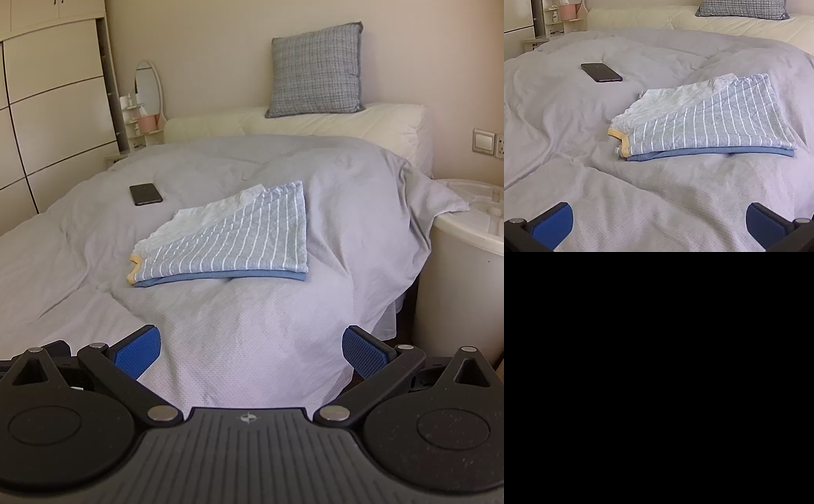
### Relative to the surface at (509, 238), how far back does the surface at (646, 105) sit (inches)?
21.2 inches

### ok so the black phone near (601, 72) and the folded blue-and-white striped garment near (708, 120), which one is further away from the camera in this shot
the black phone

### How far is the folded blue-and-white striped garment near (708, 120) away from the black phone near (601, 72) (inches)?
14.9 inches

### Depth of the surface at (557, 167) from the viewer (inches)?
18.3 inches

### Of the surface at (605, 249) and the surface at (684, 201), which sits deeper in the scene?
the surface at (684, 201)

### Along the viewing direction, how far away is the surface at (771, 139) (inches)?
17.4 inches

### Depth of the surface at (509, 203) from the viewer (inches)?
14.8 inches

